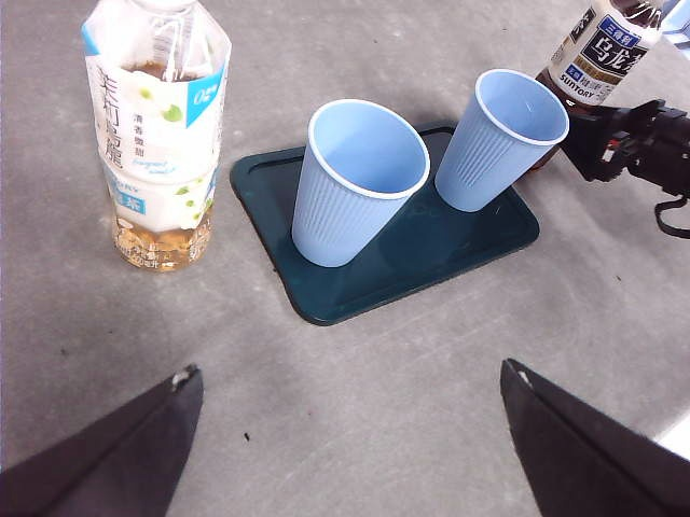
depth at the surface at (30, 408) (cm) = 27.9
d(the surface at (554, 288), the surface at (509, 205)) (cm) = 9.4
viewer distance to the surface at (616, 237) (cm) = 52.8
the surface at (325, 184) depth (cm) = 30.3
camera-to-surface at (422, 245) distance (cm) = 43.1
the surface at (40, 85) camera range (cm) = 39.4
distance camera to the surface at (509, 205) (cm) = 49.5
the surface at (554, 288) camera depth (cm) = 46.1
